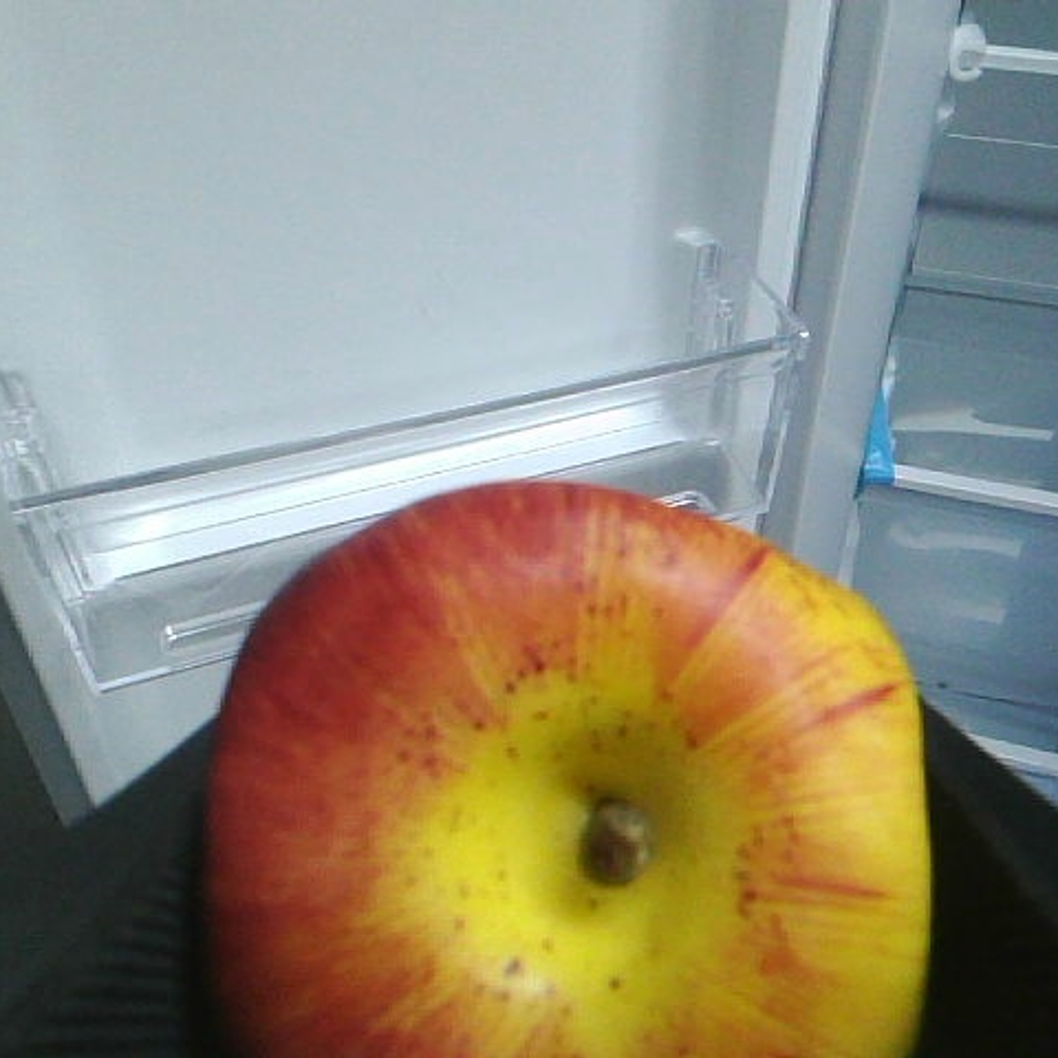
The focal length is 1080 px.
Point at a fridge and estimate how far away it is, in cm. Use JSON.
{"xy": [1054, 331], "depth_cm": 101.5}
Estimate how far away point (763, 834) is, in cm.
8.4
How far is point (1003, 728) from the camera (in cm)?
126.6
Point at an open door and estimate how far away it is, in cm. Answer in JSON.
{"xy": [329, 221], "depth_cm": 39.1}
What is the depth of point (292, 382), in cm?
42.0
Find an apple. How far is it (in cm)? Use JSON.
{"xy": [569, 759], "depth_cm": 8.8}
